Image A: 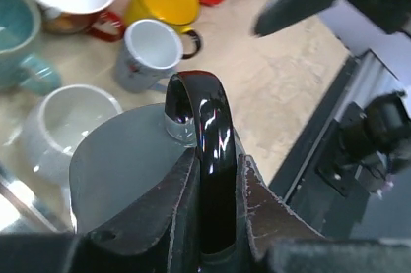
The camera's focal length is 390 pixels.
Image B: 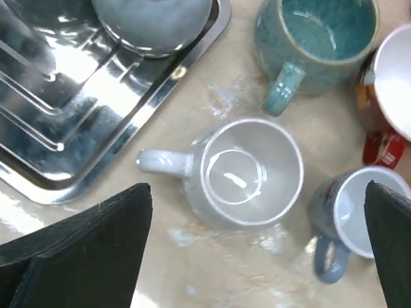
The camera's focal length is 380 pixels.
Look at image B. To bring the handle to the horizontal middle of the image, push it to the left.
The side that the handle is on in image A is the left.
